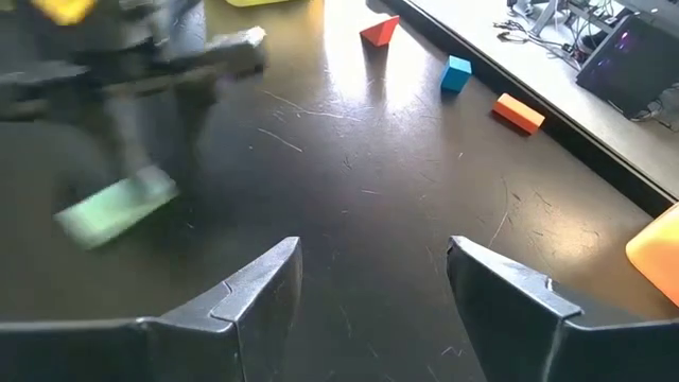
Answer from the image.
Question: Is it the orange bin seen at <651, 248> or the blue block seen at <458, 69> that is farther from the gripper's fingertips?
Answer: The blue block

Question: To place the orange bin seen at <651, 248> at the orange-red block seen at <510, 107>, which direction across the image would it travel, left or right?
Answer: Left

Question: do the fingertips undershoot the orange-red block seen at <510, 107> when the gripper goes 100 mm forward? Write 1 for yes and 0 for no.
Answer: 1

